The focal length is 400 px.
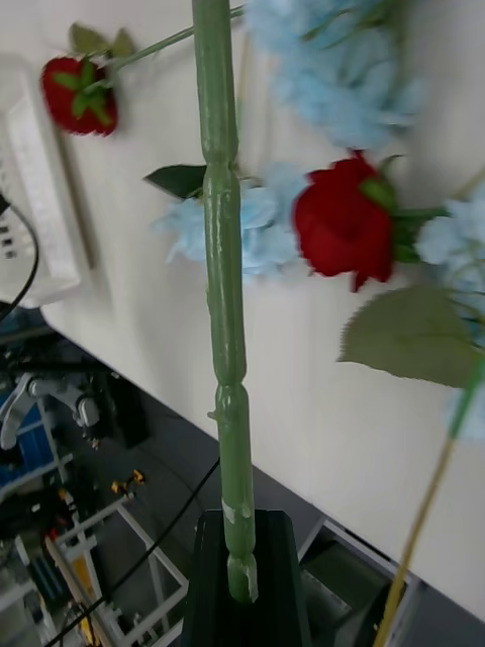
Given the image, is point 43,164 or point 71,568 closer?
point 43,164

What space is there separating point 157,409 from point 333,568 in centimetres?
199.5

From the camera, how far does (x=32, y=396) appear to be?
2319 mm

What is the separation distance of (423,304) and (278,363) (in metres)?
0.207

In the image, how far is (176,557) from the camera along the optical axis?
3117mm

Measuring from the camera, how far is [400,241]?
0.243 metres

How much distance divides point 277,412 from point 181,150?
308 mm

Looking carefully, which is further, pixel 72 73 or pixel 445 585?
pixel 72 73

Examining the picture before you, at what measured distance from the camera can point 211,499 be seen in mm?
2309

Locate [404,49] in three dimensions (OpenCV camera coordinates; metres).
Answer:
(0.104, -0.171, 0.243)

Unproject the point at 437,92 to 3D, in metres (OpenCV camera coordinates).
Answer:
(0.121, -0.141, 0.238)

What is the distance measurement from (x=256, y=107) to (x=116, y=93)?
0.792ft

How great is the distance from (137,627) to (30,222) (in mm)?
2509

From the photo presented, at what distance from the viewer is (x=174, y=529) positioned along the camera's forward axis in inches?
115.53

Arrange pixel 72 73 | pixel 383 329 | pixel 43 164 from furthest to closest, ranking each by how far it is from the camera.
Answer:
pixel 43 164 → pixel 72 73 → pixel 383 329

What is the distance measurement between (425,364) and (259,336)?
0.196 metres

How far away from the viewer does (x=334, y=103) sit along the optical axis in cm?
22.6

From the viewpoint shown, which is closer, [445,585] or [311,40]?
[311,40]

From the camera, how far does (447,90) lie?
234mm

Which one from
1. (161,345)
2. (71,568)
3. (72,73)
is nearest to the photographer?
(72,73)

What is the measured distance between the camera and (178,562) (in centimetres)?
311.0

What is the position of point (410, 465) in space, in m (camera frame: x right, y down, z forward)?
(0.149, 0.121, 0.338)

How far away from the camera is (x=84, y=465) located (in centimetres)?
440.6
